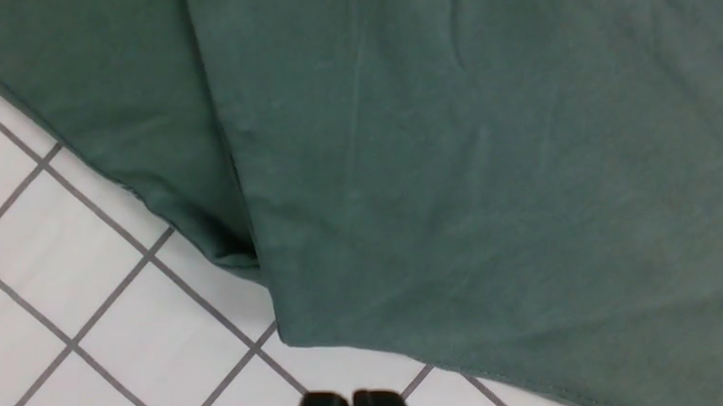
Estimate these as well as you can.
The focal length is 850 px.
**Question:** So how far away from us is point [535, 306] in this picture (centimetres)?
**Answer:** 28.3 cm

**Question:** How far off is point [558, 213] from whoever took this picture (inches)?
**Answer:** 11.2 in

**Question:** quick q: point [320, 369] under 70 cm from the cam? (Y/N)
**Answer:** Y

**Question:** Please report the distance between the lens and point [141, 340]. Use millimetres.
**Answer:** 290 mm

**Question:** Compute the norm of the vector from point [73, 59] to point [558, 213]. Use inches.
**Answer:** 6.8 in

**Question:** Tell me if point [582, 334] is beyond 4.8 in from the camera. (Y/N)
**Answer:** Y

